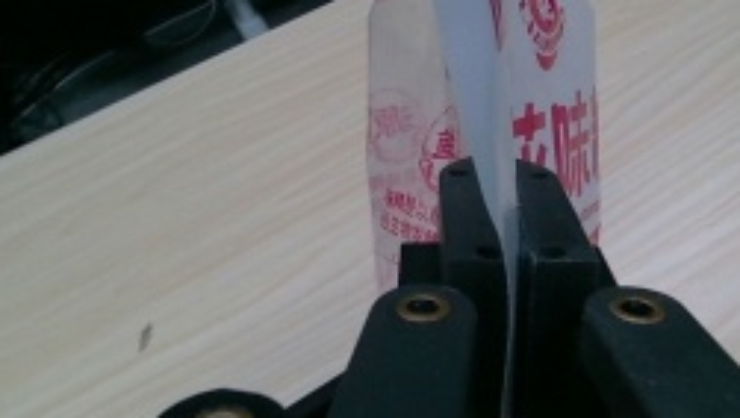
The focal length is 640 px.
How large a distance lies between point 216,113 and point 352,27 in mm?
117

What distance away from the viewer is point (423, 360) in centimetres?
6.5

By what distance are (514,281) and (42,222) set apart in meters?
0.395

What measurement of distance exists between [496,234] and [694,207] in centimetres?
25.0

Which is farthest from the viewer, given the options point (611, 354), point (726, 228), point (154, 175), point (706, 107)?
point (154, 175)

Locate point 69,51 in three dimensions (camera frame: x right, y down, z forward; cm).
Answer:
(-74.0, -39.4, 170.1)

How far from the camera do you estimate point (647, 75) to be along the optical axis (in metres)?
0.362

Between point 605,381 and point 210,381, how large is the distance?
10.50 inches

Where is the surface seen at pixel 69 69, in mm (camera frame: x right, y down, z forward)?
(-766, -363, 1763)

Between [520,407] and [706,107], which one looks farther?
[706,107]

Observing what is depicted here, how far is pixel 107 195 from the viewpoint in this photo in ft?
1.365

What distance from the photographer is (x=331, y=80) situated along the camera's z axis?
43.7 centimetres

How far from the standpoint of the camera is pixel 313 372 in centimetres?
29.3

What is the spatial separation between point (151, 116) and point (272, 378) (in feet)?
0.793

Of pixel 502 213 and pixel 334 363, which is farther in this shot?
pixel 334 363

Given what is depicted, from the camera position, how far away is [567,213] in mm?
92

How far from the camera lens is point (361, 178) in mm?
368

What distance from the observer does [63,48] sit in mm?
1698

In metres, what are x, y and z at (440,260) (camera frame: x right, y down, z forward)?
(0.010, 0.007, 0.087)

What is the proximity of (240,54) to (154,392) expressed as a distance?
26.7 centimetres

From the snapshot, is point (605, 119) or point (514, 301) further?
point (605, 119)

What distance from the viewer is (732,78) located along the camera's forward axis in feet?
1.125

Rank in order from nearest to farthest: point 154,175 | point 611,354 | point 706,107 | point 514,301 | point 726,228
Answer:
point 611,354 → point 514,301 → point 726,228 → point 706,107 → point 154,175
